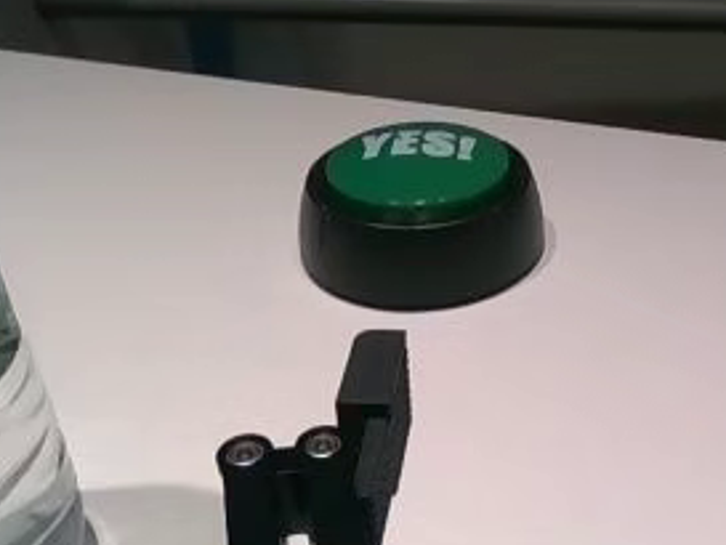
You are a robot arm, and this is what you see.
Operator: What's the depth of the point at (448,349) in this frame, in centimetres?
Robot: Approx. 34.0 cm
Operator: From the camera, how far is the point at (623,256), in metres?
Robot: Approx. 0.376 m
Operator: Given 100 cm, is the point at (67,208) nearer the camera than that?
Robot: Yes
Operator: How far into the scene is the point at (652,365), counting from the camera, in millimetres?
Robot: Approx. 321 mm
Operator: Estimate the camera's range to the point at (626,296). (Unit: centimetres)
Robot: Approx. 35.5 cm
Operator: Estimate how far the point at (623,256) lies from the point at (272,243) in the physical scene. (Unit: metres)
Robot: Approx. 0.132 m
